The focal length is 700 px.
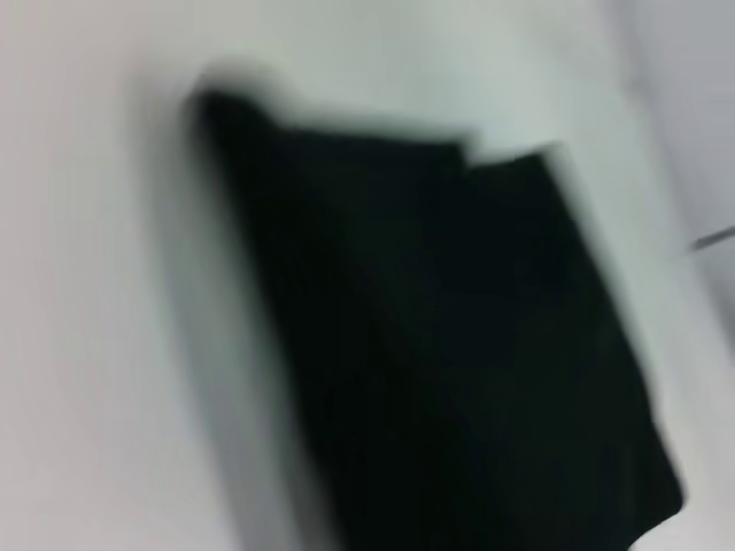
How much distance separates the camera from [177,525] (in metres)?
0.20

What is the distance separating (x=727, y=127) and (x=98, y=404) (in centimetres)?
80.1

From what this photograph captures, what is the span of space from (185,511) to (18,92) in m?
0.14

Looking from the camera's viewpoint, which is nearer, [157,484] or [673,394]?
[157,484]

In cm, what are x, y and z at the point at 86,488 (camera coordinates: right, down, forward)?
(-7.2, 5.5, 18.6)

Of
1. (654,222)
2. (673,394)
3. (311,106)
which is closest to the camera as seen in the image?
(311,106)

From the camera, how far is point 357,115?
35.3cm

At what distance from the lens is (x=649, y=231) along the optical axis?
0.69 meters

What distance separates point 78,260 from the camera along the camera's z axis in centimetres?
21.3

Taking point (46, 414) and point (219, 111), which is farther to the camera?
point (219, 111)

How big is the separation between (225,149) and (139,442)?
11.6cm

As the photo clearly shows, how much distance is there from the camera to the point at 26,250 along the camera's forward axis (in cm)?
19.8

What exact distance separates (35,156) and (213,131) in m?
0.07

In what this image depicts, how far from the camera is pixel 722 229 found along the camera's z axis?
80.1 centimetres

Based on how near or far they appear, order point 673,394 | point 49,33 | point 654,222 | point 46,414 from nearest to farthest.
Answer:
1. point 46,414
2. point 49,33
3. point 673,394
4. point 654,222

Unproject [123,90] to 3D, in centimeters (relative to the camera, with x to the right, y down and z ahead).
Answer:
(-8.2, -6.6, 24.6)

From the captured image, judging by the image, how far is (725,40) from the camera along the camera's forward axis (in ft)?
2.60

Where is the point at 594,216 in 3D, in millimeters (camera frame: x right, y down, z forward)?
(193, -52, 579)

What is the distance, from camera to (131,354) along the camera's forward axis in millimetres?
212

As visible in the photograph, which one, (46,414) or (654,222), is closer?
(46,414)

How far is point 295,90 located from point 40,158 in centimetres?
13.7

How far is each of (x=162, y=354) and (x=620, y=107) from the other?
0.67 meters

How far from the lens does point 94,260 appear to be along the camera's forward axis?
0.22m
